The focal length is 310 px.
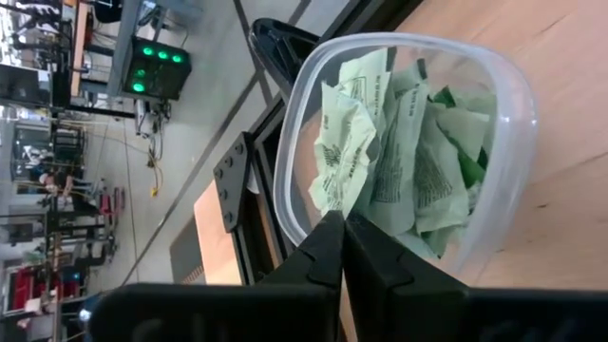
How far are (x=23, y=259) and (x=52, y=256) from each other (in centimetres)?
31.5

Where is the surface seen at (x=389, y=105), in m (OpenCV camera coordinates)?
(0.029, -0.024, 0.107)

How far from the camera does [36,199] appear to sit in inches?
163.40

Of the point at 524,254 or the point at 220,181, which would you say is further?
the point at 220,181

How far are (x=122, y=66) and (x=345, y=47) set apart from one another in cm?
306.0

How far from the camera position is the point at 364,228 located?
90 mm

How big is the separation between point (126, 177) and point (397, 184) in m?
4.829

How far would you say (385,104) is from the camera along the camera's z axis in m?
0.107

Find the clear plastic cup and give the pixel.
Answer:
(503,123)

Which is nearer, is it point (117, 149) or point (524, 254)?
point (524, 254)

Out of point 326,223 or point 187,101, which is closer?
point 326,223

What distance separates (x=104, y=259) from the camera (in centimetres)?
525.1

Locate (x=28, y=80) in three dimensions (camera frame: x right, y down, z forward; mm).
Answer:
(-2603, -879, 2850)

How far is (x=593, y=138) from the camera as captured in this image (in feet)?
0.332

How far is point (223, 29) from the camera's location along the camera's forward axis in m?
2.204

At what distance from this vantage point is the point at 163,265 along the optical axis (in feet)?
10.008

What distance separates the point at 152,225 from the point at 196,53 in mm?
1954

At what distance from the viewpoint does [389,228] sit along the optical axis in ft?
0.349
